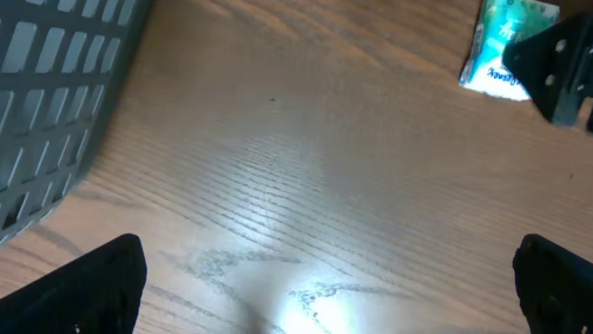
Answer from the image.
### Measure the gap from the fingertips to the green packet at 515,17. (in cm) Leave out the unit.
25.9

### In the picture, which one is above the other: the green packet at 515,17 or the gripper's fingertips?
the green packet at 515,17

